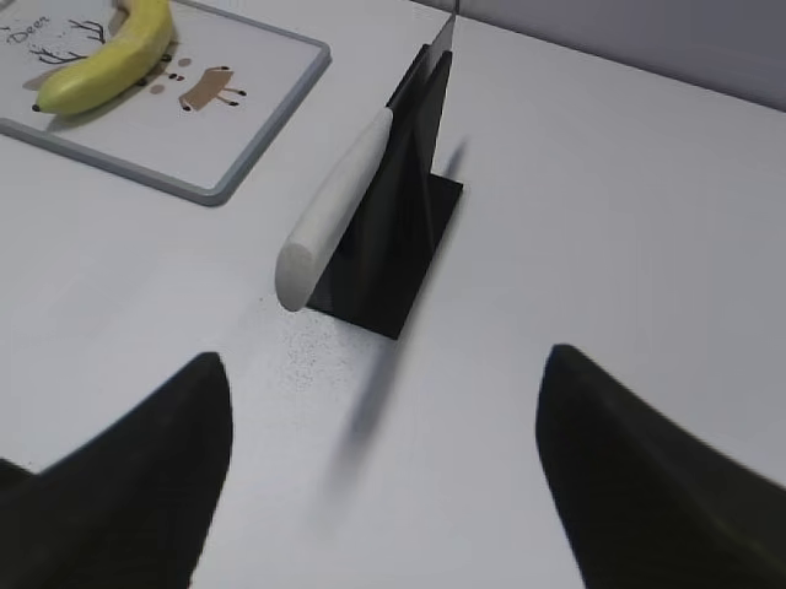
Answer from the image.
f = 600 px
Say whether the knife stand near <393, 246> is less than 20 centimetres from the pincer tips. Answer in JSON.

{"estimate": false}

